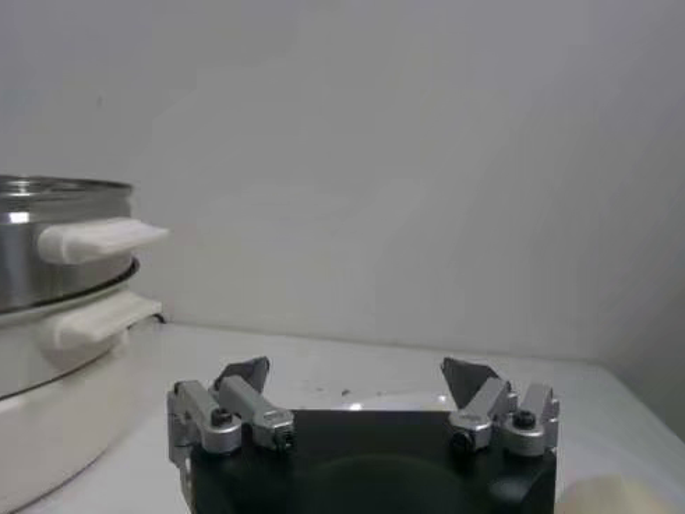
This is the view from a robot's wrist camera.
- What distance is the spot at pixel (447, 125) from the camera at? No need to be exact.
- 582 mm
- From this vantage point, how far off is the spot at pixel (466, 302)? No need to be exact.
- 624 mm
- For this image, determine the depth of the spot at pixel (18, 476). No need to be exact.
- 300 mm
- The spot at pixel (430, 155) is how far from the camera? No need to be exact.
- 592 mm
